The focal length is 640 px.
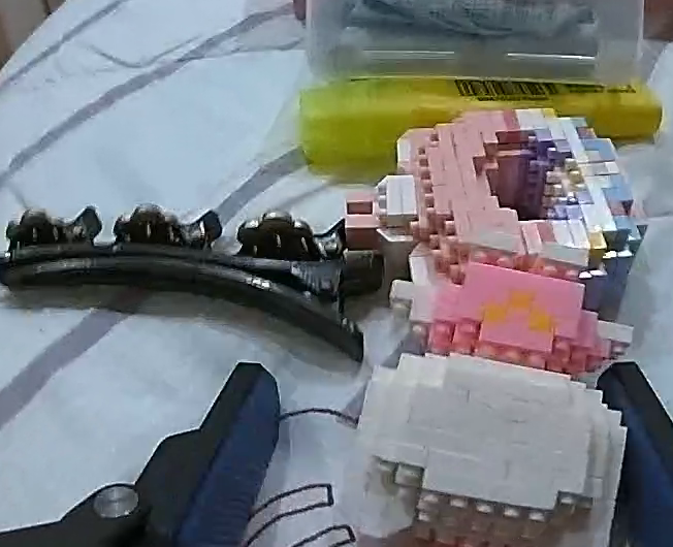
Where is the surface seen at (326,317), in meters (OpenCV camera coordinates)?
(-0.002, 0.009, 0.126)

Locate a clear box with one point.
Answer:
[473,28]

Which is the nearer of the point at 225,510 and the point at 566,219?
the point at 225,510

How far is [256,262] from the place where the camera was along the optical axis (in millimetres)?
132

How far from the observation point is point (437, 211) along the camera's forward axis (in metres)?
0.12

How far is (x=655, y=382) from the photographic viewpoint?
115 mm

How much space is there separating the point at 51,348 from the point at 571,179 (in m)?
0.12

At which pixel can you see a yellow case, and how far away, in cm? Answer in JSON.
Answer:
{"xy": [378, 120], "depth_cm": 15.8}

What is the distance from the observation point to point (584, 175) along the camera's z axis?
126mm

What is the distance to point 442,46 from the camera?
0.16m

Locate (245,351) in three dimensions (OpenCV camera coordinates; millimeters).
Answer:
(-19, 16, 129)

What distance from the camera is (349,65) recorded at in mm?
166

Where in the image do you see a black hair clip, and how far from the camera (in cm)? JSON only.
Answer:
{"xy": [179, 260], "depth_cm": 13.5}

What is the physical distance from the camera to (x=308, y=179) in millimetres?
162

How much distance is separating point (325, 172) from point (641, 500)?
110 mm

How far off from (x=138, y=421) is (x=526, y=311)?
0.251 feet

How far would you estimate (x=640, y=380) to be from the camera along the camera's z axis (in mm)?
100

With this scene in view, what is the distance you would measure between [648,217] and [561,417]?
0.08m

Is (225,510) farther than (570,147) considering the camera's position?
No

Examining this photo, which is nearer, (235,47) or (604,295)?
(604,295)
